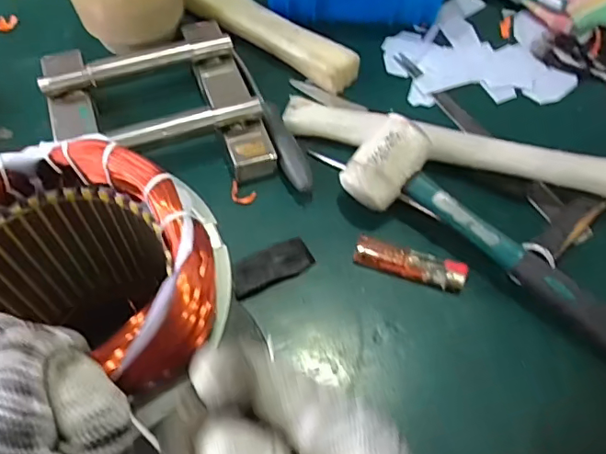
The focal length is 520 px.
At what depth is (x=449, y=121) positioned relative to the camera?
0.49 meters

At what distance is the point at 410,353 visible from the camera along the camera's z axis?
380mm

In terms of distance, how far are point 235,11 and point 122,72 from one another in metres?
0.14

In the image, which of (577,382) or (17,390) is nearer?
(17,390)

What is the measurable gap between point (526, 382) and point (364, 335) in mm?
115

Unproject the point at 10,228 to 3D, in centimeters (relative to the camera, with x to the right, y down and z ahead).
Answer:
(-15.1, 0.1, 26.3)

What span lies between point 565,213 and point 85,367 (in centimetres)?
38.3

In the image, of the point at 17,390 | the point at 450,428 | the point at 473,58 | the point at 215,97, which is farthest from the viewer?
the point at 473,58

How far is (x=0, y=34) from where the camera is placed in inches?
21.74

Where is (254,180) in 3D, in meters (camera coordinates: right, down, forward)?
(-0.044, -0.042, 0.461)

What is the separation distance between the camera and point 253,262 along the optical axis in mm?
409

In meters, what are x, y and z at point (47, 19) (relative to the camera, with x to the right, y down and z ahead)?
(-0.288, -0.233, 0.567)

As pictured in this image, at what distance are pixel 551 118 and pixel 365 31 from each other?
212mm

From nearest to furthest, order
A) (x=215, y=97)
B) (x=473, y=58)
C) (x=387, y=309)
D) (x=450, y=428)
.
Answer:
(x=450, y=428)
(x=387, y=309)
(x=215, y=97)
(x=473, y=58)

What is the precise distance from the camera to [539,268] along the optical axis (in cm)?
37.8

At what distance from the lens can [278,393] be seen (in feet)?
0.60

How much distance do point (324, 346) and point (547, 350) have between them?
0.517 ft

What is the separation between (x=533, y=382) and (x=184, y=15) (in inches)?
18.75

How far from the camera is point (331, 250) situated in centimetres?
42.0

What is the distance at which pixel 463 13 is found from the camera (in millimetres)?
585

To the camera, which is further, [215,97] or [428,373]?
[215,97]

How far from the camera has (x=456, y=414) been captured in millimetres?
361

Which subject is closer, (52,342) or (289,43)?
(52,342)
